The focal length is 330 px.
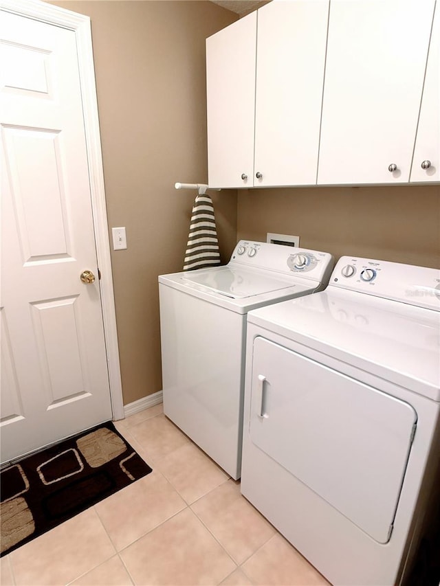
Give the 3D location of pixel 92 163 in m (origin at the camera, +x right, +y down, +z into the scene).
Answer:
(-0.66, -0.67, 1.69)

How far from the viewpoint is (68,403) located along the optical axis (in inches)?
74.1

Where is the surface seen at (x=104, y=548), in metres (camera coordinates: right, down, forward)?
(-0.47, 1.04, 1.33)

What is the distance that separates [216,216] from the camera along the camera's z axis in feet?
7.37

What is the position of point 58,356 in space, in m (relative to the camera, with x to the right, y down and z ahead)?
(-0.88, 0.34, 1.79)

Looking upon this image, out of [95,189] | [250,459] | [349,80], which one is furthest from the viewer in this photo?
[95,189]

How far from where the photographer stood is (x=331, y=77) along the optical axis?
1275 millimetres

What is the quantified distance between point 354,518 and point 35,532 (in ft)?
4.25

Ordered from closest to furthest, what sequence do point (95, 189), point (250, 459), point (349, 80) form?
point (349, 80) → point (250, 459) → point (95, 189)

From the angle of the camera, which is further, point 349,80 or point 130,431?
point 130,431

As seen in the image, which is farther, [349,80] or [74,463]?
[74,463]

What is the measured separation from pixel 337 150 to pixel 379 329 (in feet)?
2.38

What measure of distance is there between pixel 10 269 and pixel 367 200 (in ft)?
5.74

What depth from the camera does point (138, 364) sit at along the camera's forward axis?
2.11 metres

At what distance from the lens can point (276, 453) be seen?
1.29 metres

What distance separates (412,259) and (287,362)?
0.80 meters

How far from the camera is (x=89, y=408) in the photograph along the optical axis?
6.45 ft

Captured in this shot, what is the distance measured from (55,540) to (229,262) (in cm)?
165

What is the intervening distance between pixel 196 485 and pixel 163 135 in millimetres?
1905

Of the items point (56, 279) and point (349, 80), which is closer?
point (349, 80)

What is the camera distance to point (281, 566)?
4.19 ft

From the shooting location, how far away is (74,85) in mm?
1570

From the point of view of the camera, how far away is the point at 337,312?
1.32m
